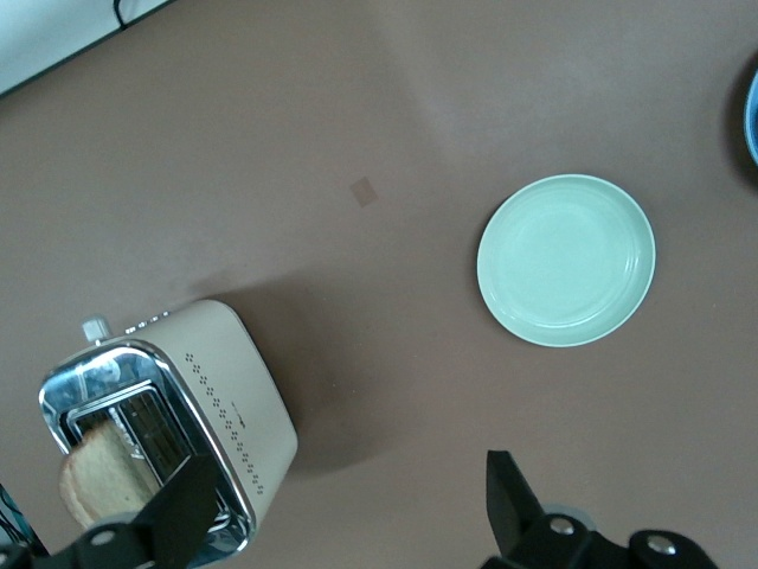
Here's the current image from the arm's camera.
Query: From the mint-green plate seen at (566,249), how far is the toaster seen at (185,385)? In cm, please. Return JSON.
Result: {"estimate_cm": 43.5}
